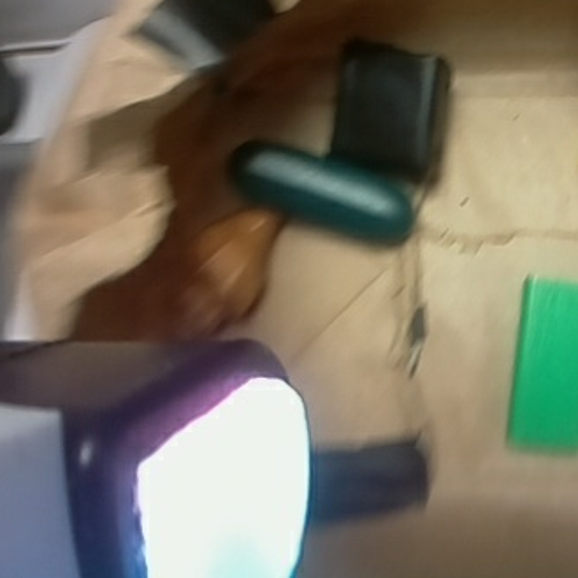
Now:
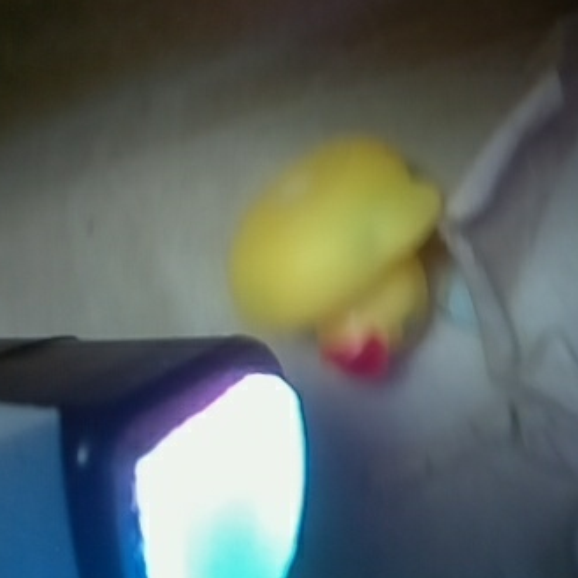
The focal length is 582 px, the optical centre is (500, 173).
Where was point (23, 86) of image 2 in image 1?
[508, 54]
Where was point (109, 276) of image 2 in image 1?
[522, 138]
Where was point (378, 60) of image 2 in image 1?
out of view
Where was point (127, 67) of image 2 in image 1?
[551, 60]
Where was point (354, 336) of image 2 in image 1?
out of view
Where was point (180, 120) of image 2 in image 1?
[563, 87]
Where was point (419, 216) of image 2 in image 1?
out of view
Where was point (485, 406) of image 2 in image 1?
out of view
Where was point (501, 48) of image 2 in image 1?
out of view
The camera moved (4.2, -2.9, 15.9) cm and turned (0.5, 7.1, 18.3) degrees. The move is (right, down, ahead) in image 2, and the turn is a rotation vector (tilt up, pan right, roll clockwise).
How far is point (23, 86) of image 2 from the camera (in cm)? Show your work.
Match in image 1: (508, 54)
Lens distortion: too large to triangulate
Estimated depth: about 10.0 cm
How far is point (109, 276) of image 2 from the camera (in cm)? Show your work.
Match in image 1: (522, 138)
Lens distortion: too large to triangulate
Estimated depth: about 9.9 cm
